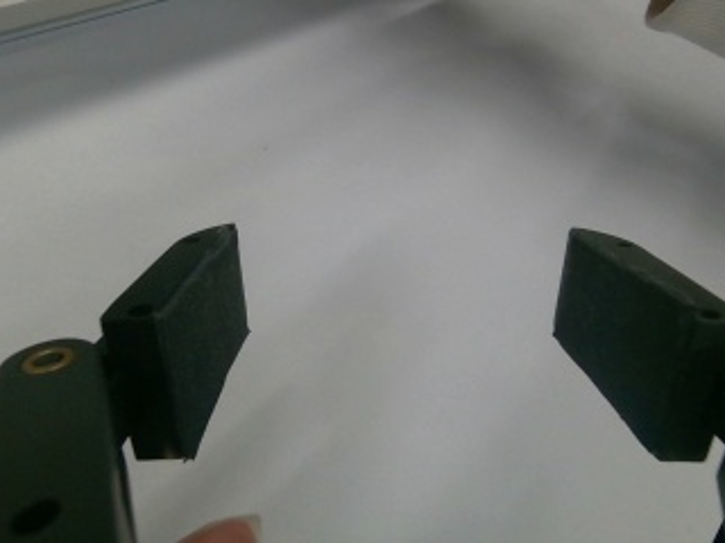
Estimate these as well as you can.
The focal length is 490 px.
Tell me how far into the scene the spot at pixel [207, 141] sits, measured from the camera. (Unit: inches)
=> 7.7 in
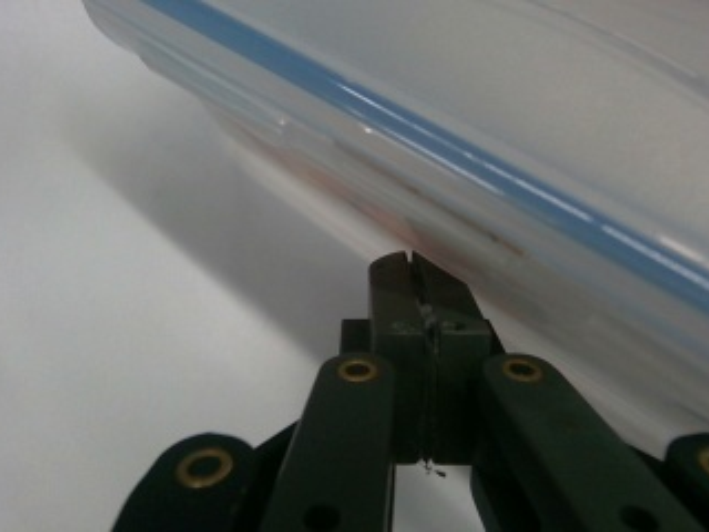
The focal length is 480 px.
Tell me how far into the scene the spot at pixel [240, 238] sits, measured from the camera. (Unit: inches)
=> 5.7 in
